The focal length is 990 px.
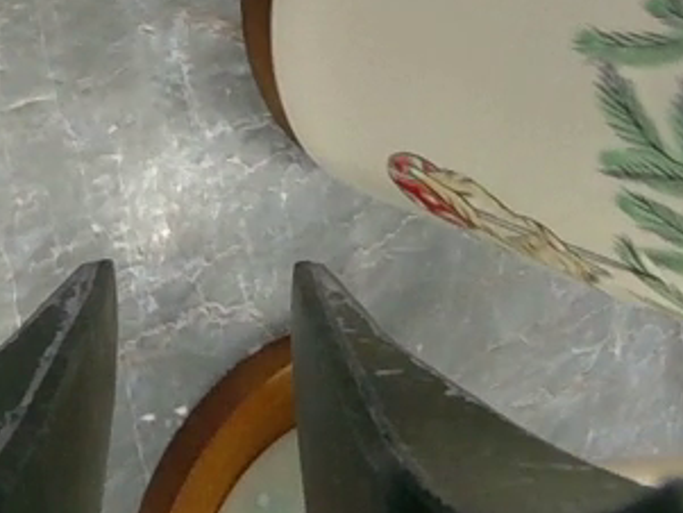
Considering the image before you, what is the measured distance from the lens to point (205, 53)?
22.4cm

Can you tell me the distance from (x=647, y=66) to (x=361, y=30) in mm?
63

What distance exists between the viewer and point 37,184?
204 mm

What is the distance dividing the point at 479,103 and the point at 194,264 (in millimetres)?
90

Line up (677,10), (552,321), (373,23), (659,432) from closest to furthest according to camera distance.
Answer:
(677,10)
(373,23)
(552,321)
(659,432)

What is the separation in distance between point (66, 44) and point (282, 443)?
0.414ft

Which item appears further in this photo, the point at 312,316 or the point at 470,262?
the point at 470,262

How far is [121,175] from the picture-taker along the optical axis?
0.22 metres

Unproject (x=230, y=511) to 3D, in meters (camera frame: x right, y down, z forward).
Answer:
(-0.030, 0.066, 0.263)

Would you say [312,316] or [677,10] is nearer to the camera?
[312,316]

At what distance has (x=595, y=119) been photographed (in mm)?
169

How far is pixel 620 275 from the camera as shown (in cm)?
18.7

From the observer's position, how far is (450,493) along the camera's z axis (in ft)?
0.23

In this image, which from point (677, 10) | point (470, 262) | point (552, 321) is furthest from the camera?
point (552, 321)

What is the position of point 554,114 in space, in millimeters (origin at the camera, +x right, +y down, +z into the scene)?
(36, -25, 175)

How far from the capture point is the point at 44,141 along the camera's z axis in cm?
20.2

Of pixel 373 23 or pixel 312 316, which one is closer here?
pixel 312 316

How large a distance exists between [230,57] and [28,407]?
0.15 meters

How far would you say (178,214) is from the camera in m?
0.23

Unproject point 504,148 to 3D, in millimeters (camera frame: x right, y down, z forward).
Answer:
(29, -20, 186)

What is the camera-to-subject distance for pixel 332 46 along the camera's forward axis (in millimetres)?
210

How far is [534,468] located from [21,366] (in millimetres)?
51

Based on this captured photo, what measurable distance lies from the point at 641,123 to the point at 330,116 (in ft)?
0.25
